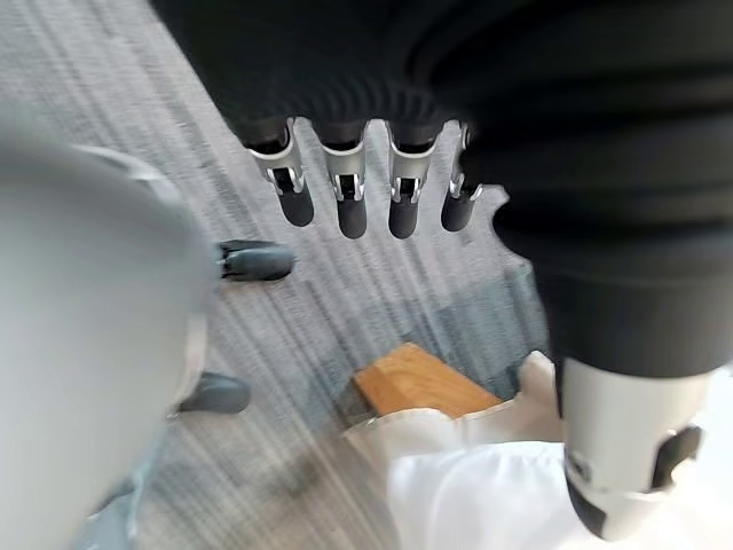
[request] Distance from camera: which is greater, the point at (91, 107) or the point at (294, 142)?
[reply] the point at (91, 107)
[request] Need depth of the point at (294, 214) from the camera.
[reply] about 17 cm
[request] Does the point at (175, 398) sit beyond the 40 cm mark from the camera?
[reply] no
[request] Say which is more distant from the camera: the point at (61, 351) or the point at (509, 289).
[reply] the point at (509, 289)
[request] how far away is the point at (56, 471) from the camera in this shot
[reply] about 11 cm
[request] how far is the point at (294, 142) from the point at (61, 351) in real life
[reply] about 10 cm
